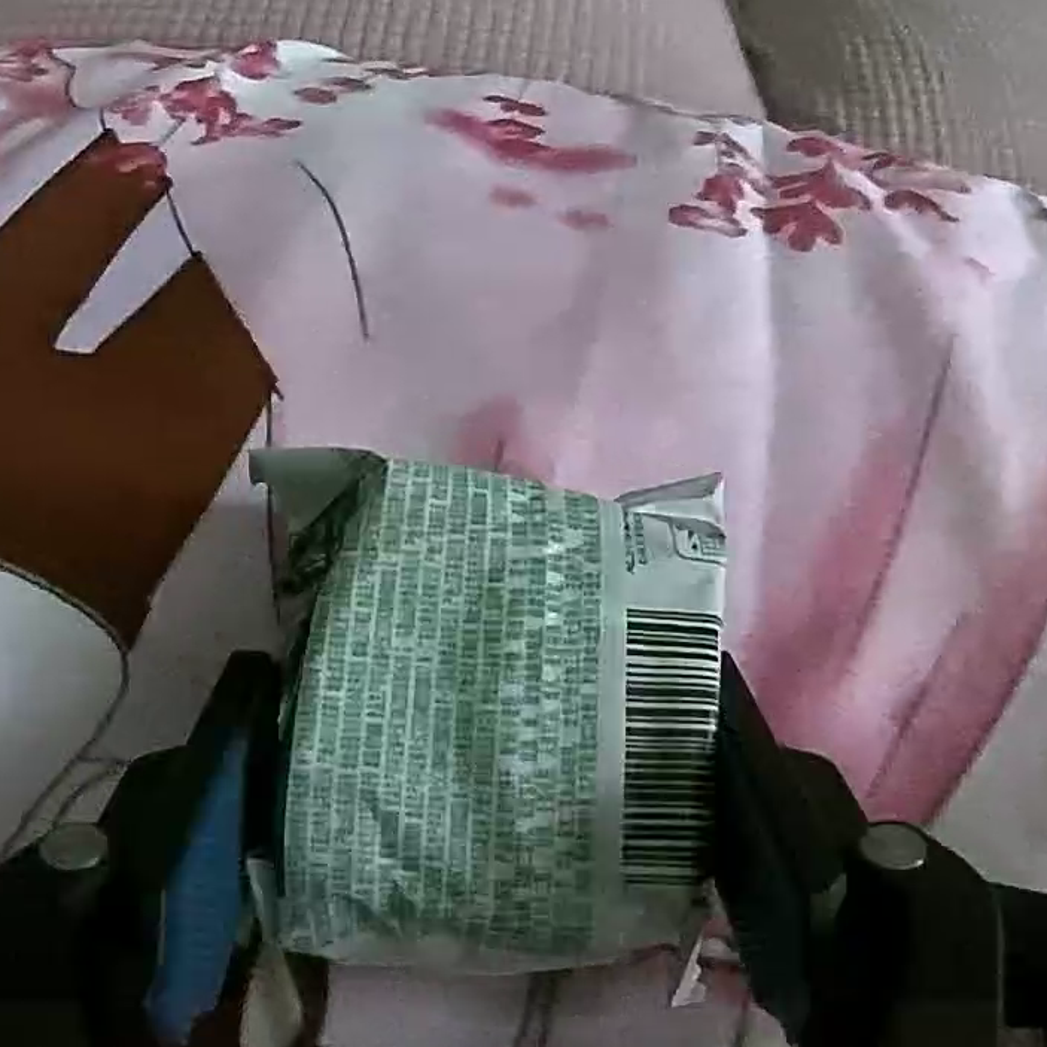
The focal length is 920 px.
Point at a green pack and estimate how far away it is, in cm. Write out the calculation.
Pixel: (501, 729)
Endpoints: (282, 707), (716, 727)
Size in pixels = √((716 − 282)² + (727 − 707)²) = 434 px
Real size ≈ 4.9 cm
Depth = focal length × real size / size in pixels = 920 × 4.9 / 434 = 10.4 cm
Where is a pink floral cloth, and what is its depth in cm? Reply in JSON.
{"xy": [851, 341], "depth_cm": 18.1}
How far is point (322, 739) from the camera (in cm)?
9.4
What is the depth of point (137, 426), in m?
0.149
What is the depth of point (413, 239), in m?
0.185
